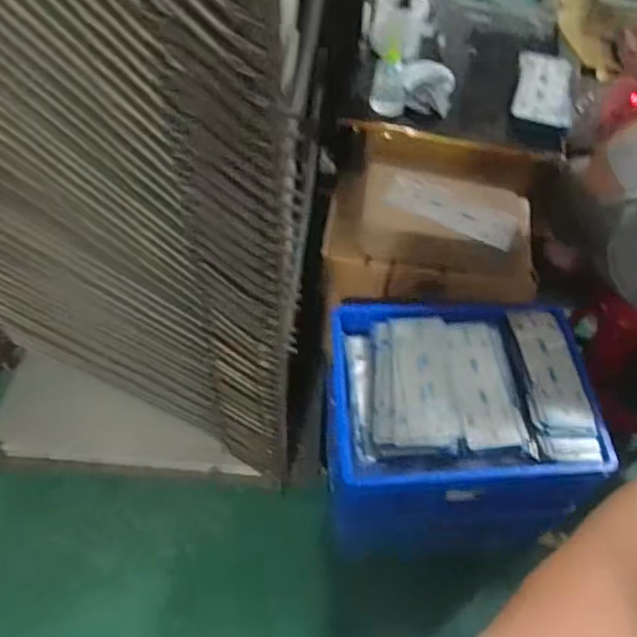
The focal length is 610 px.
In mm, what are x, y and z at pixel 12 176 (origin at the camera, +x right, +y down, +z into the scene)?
(-362, -169, 758)

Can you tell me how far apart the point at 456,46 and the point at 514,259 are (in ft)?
2.017

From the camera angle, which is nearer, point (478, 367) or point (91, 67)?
point (91, 67)

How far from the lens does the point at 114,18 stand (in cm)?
57.8

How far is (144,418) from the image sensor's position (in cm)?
136.1

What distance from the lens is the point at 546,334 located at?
1.197m

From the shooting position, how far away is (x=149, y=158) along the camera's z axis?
69.9cm

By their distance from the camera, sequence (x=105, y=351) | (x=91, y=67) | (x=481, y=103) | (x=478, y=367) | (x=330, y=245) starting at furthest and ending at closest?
1. (x=481, y=103)
2. (x=330, y=245)
3. (x=478, y=367)
4. (x=105, y=351)
5. (x=91, y=67)

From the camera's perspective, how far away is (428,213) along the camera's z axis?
1216mm

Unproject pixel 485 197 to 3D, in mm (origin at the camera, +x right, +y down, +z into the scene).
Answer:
(359, -259, 1279)

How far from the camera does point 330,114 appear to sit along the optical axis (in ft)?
4.549

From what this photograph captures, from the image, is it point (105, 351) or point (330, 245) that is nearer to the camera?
point (105, 351)

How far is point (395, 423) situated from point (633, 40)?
994 millimetres

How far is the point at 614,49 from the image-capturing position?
1339 millimetres

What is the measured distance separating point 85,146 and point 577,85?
1.158 metres

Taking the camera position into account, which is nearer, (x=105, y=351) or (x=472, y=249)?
(x=105, y=351)

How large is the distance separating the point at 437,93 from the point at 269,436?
2.547 ft

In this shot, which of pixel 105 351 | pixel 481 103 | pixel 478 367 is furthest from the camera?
pixel 481 103

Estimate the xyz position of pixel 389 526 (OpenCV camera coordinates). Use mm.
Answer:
(144, 422, 1205)

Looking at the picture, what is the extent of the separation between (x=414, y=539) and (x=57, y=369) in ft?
2.727

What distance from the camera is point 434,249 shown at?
3.998 ft

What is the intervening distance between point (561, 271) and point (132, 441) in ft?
3.921

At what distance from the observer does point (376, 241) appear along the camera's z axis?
4.063ft
